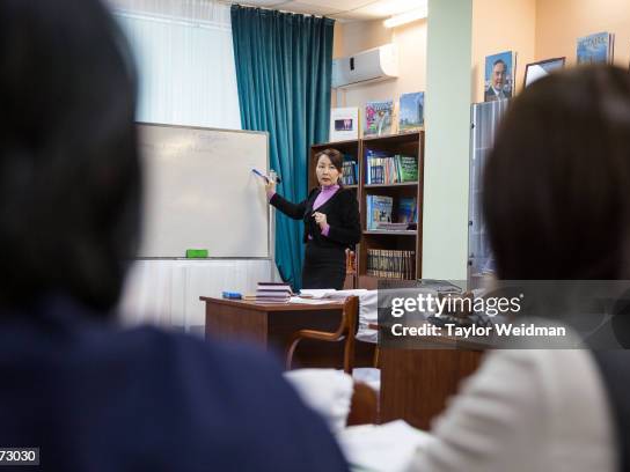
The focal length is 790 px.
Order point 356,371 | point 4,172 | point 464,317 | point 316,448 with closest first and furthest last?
point 4,172, point 316,448, point 464,317, point 356,371

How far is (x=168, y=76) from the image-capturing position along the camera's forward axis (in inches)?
283

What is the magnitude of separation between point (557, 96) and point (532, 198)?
114mm

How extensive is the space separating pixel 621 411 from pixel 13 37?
0.63 meters

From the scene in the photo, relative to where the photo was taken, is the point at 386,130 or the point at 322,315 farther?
the point at 386,130

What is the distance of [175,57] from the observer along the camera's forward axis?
7.21 metres

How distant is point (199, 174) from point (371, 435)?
5258mm

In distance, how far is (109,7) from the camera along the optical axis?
57 centimetres

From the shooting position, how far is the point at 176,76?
23.7 feet

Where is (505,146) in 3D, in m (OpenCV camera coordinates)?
(0.21, -0.10, 0.85)

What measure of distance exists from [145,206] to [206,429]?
16 centimetres

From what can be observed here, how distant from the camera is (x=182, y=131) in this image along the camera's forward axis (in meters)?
6.28

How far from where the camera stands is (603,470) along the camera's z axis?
30.1 inches

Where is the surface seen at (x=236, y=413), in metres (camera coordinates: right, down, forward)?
(-0.06, 0.13, 0.56)

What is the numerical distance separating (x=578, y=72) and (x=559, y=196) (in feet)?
0.49

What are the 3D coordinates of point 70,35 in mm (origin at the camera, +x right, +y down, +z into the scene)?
(-160, -131, 519)

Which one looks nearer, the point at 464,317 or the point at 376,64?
the point at 464,317

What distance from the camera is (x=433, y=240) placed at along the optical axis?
6193 millimetres

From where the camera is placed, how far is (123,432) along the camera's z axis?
20.6 inches

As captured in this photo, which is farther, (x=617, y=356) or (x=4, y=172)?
(x=617, y=356)

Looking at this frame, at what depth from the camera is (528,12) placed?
636cm

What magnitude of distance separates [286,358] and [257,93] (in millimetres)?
3682

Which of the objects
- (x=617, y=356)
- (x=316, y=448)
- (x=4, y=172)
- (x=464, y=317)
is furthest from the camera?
(x=464, y=317)
